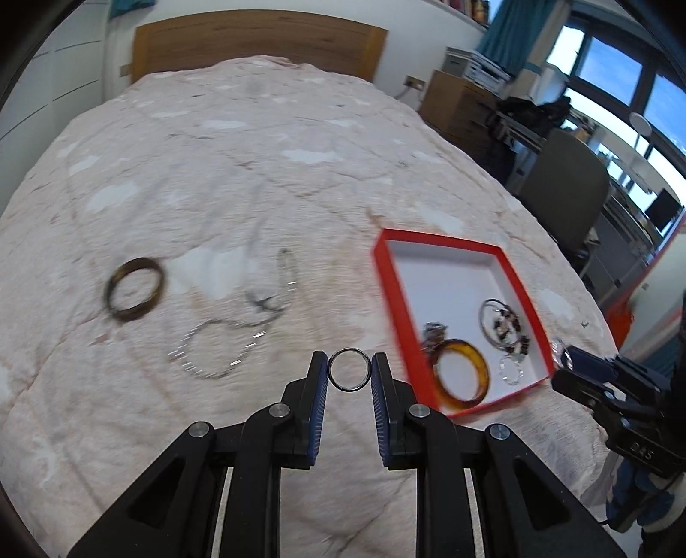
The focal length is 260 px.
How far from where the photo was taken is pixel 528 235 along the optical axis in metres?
0.50

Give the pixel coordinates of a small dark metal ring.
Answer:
[348,364]

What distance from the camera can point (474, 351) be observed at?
0.26 m

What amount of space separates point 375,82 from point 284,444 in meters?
1.97

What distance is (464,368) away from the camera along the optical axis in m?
0.25

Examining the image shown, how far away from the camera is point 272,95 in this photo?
2.414 ft

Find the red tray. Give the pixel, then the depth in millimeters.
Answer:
(388, 292), 262 millimeters

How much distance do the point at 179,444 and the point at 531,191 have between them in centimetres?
136.6

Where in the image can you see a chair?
(562,189)

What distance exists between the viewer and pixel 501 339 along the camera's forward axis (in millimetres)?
290

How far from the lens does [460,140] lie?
146.3cm

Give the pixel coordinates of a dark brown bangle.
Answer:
[114, 287]

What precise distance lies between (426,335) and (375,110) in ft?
3.17

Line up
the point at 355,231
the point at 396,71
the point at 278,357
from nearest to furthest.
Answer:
the point at 278,357 < the point at 355,231 < the point at 396,71

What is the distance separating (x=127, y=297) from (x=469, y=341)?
1.204 feet

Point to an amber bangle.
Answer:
(482, 365)

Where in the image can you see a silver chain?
(201, 365)

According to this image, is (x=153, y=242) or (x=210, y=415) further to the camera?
(x=153, y=242)

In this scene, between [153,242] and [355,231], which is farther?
[355,231]

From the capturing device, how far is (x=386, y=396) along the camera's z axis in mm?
85

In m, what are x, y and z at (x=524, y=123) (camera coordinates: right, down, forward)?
(0.995, -0.953, 1.018)

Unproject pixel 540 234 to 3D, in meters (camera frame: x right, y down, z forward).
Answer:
(0.470, -0.142, 0.511)

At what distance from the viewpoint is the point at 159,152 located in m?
0.36
